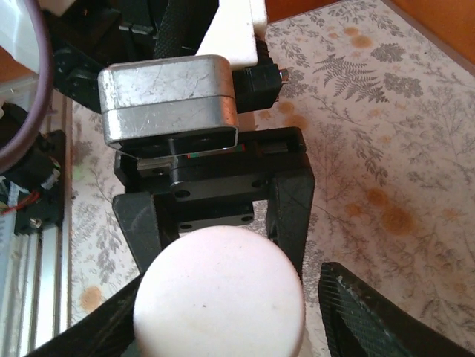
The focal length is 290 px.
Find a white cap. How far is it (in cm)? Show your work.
Location: (220, 294)
Endpoints: (138, 291), (302, 291)
Apparent size = 302 - 138 = 164 px
Real size ≈ 3.8 cm
Distance = focal length · real size / apparent size = 290 · 3.8 / 164 = 6.7 cm
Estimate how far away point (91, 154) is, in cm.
50.8
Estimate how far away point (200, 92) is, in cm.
8.5
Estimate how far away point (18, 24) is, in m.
0.179
